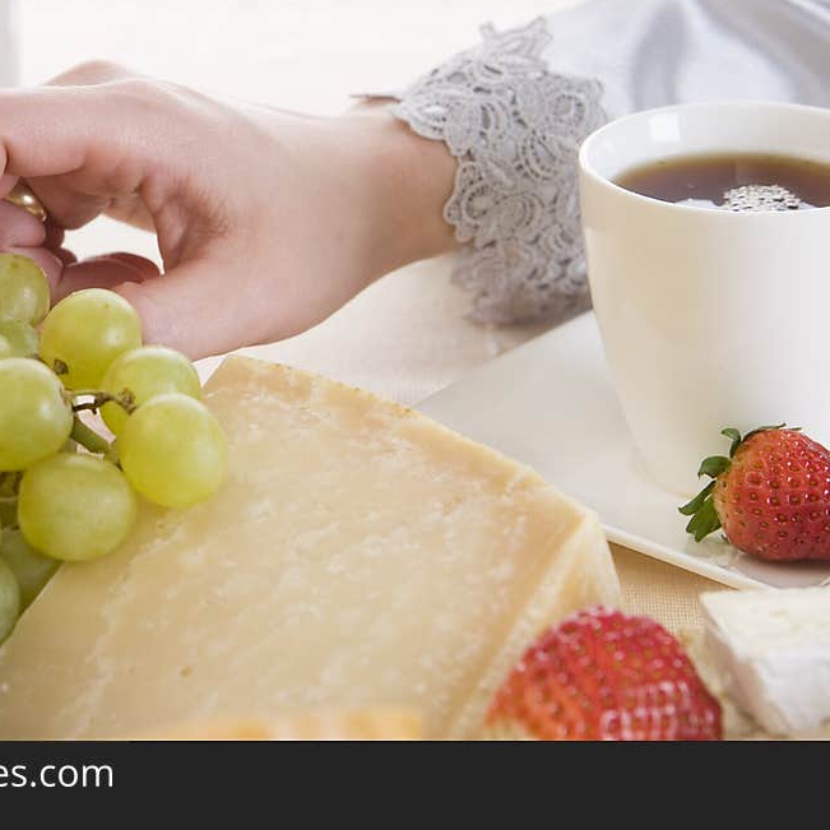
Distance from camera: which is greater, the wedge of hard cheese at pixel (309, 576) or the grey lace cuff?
grey lace cuff

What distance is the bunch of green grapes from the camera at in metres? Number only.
0.389

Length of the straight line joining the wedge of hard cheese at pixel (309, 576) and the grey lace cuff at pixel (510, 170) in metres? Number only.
0.265

